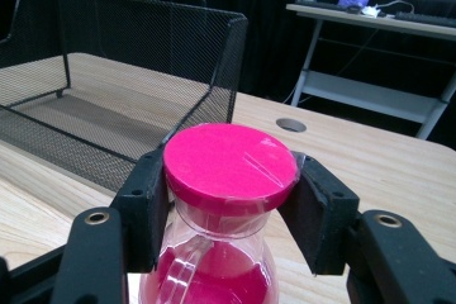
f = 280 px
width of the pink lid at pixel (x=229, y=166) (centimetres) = 3.5
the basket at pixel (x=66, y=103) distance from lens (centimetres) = 43.5
